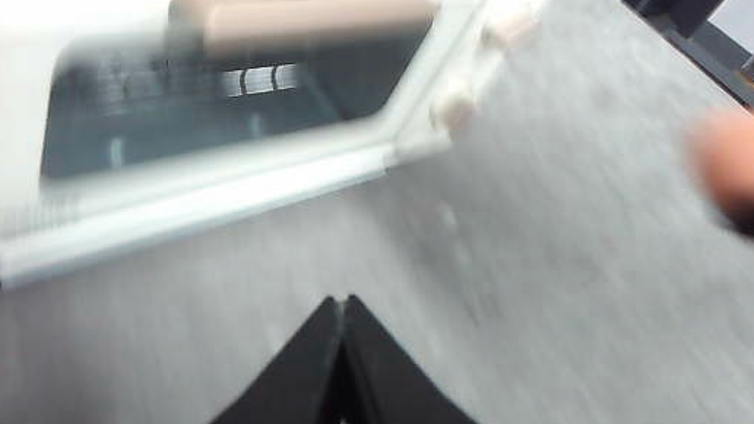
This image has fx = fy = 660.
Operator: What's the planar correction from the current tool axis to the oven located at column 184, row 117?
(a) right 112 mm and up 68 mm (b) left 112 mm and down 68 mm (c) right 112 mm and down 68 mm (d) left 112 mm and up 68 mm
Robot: b
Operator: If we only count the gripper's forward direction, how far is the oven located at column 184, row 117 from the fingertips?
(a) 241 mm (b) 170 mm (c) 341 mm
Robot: c
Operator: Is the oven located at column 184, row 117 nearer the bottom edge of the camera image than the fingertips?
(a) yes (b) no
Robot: b
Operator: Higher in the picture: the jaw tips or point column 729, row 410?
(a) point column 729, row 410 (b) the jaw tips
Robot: b
